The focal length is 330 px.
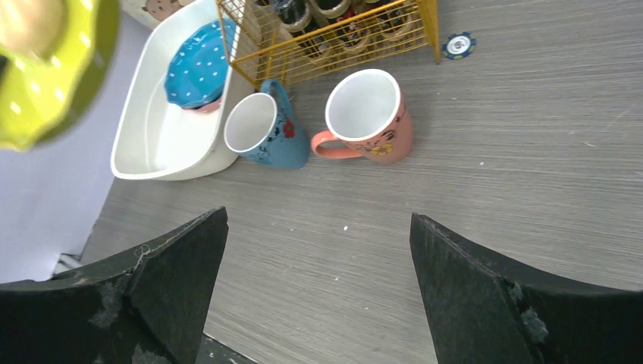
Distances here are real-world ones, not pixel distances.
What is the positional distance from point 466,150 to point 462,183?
0.131 feet

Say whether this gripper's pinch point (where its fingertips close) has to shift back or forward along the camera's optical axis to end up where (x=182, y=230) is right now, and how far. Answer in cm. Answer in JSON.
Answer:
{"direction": "back", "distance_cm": 3.6}

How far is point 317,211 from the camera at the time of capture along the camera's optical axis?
43.9 centimetres

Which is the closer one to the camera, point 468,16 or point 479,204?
point 479,204

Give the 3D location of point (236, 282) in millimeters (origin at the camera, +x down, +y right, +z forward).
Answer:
(142, -125, 468)

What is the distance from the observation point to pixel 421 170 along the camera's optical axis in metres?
0.388

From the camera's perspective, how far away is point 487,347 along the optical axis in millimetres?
80

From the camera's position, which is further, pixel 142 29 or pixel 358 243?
pixel 142 29

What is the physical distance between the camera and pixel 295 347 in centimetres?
39.4

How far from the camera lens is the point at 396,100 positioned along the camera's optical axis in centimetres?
34.3

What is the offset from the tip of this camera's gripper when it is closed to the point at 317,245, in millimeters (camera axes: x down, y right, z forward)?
(63, -5, 274)

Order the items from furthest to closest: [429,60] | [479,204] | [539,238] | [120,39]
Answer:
[120,39] > [429,60] > [479,204] > [539,238]

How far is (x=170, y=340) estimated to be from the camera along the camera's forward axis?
0.097 meters

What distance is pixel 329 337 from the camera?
378mm

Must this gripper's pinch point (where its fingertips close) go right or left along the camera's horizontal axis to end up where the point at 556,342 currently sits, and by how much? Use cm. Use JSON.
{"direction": "right", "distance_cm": 4.5}

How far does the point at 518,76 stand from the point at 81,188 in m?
0.866

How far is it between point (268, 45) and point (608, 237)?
0.532 metres

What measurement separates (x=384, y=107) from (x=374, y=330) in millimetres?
249

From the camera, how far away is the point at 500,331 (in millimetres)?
75

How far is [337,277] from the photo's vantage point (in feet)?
1.301

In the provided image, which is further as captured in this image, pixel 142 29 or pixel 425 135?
pixel 142 29

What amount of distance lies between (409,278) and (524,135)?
195mm

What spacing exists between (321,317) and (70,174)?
2.197ft

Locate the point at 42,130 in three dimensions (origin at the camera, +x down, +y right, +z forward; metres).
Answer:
(-0.038, -0.207, 0.238)

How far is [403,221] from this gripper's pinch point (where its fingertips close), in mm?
250

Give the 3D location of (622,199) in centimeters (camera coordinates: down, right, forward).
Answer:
(1.5, 26.7, 28.9)

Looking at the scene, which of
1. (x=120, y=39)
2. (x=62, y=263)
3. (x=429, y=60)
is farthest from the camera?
(x=120, y=39)
